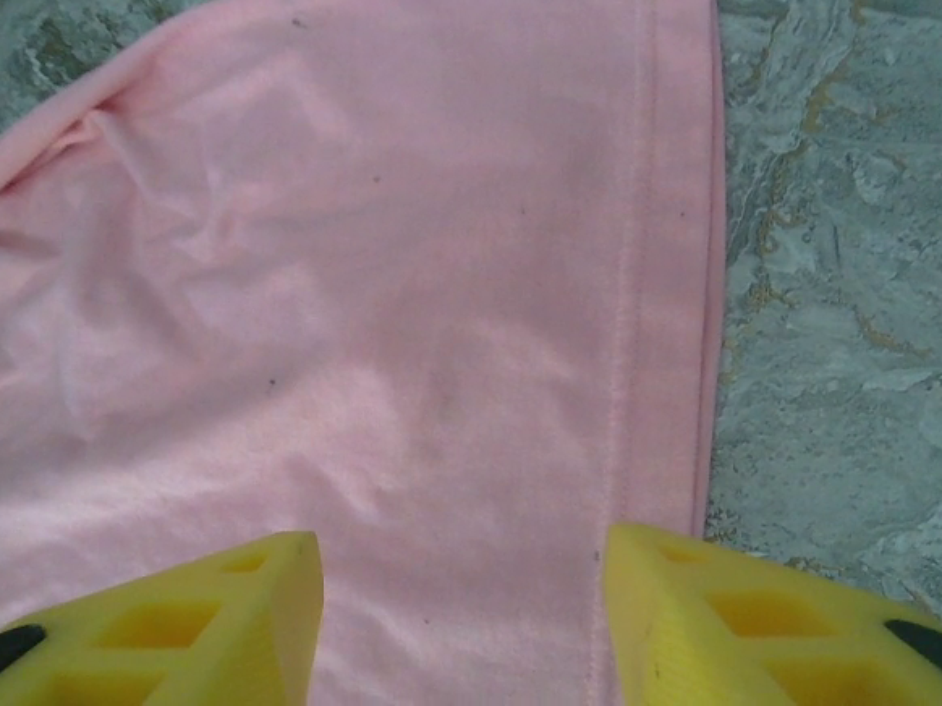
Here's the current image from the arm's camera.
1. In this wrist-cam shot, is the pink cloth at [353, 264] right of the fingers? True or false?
false
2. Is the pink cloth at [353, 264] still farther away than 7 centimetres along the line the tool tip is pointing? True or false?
true
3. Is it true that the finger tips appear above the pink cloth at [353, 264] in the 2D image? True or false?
false
